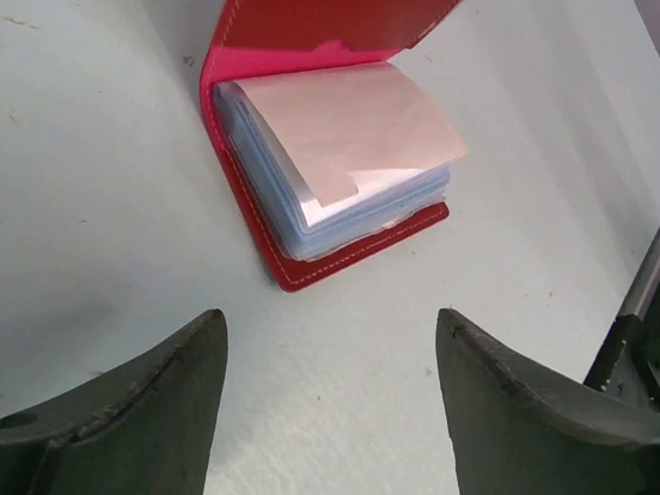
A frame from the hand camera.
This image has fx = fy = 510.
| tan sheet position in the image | (354, 120) |
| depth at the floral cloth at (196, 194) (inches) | Not in frame |
